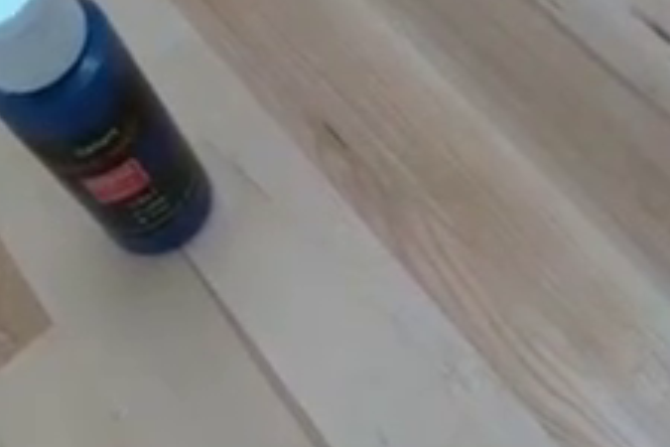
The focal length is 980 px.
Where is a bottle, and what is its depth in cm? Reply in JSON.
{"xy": [67, 93], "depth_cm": 21.2}
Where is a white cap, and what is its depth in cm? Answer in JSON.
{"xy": [1, 4], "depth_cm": 19.2}
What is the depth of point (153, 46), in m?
0.306
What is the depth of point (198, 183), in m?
0.270
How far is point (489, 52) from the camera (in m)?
0.272
